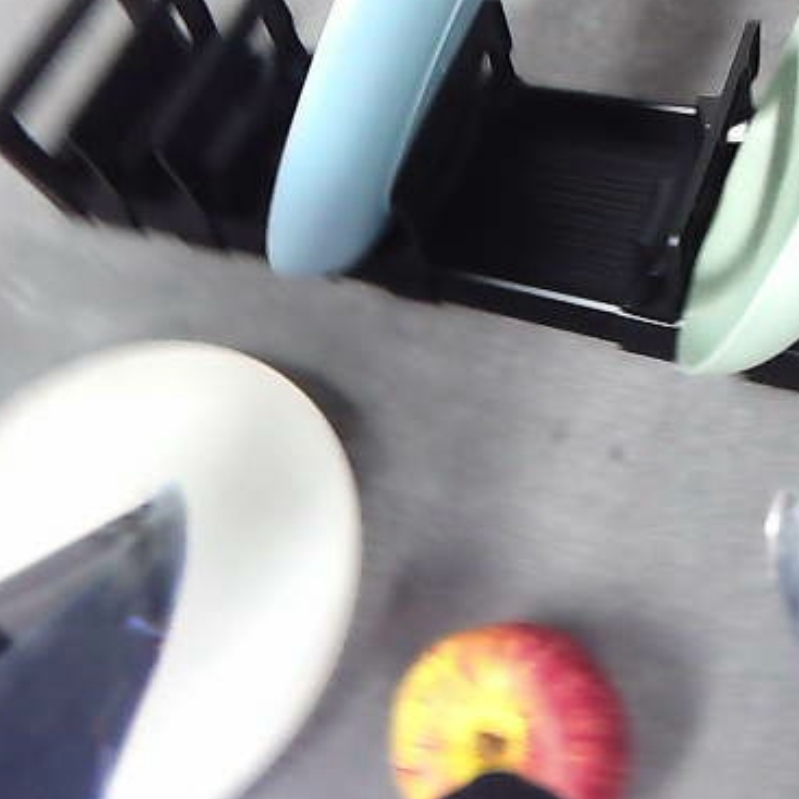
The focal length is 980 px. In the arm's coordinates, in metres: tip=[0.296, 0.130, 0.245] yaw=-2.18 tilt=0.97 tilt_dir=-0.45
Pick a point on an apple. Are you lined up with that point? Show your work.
Apple: at (506, 697)
Spot straight below the gripper: (625, 761)
Offset right in the image ≈ -0.031 m
Offset up in the image ≈ 0.015 m
Image right, in the arm's axes = (cos(yaw), sin(yaw)) = (cos(-2.18), sin(-2.18)) = (-0.572, -0.820)
Image up, in the arm's axes = (-sin(yaw), cos(yaw)) = (0.820, -0.572)
Move = offset right * image right + offset up * image up = -0.031 * (-0.572, -0.820) + 0.015 * (0.820, -0.572) = (0.030, 0.017) m
Target = tip + move = (0.296, 0.130) + (0.030, 0.017) = (0.326, 0.147) m
Distance to move = sqrt(0.030^2 + 0.017^2) = 0.034 m
Lined up (within 0.02 m)? 0.034 >= 0.02, so no
